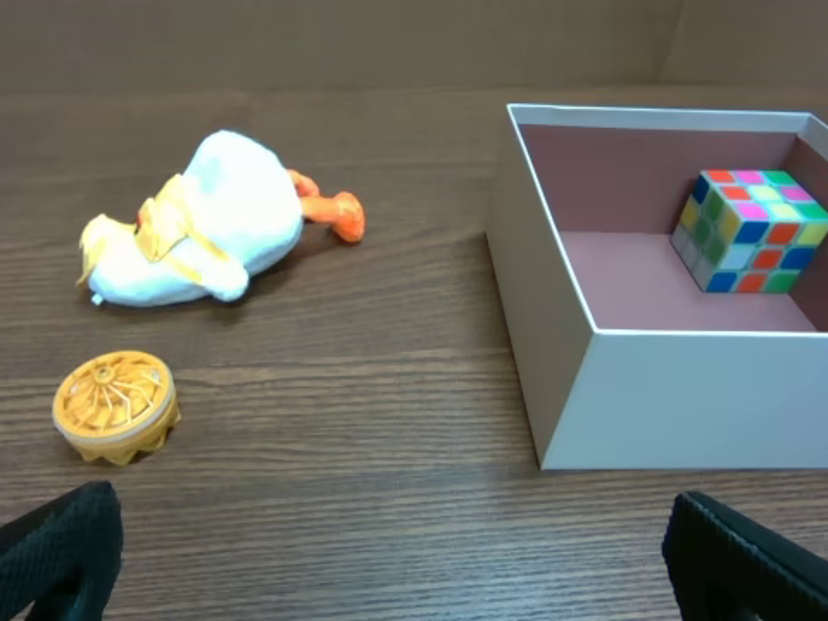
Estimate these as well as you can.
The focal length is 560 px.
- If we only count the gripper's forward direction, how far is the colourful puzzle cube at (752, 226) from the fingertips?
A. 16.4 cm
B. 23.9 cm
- B
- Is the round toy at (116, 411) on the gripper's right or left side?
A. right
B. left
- B
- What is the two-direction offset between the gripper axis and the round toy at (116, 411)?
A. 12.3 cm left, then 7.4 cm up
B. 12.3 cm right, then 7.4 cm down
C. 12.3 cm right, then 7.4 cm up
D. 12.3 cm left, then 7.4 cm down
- D
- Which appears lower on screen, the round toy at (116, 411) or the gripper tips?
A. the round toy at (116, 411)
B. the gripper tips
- B
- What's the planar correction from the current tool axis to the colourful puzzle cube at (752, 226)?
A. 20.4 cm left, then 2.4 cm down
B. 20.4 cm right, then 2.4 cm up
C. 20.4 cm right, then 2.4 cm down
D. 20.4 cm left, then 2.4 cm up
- C
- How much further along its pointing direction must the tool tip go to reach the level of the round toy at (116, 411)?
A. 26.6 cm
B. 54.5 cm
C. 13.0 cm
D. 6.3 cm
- C
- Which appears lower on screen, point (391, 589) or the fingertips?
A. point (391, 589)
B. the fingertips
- A
